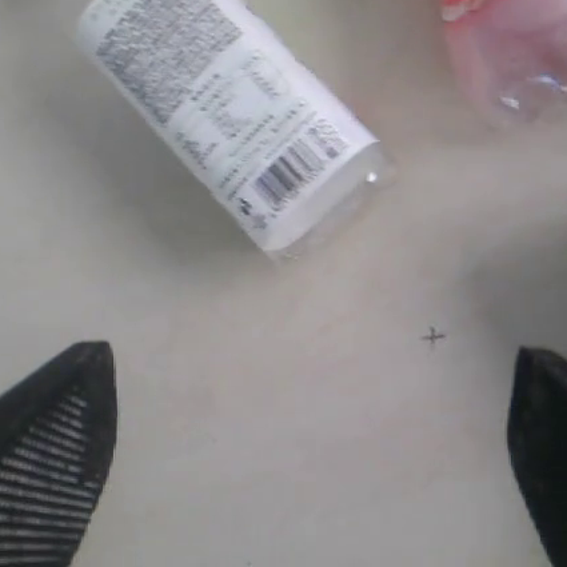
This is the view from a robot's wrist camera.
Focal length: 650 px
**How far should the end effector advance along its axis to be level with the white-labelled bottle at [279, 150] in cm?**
12.7

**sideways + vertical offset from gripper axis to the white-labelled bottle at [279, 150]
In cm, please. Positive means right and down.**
(-1.4, -1.2)

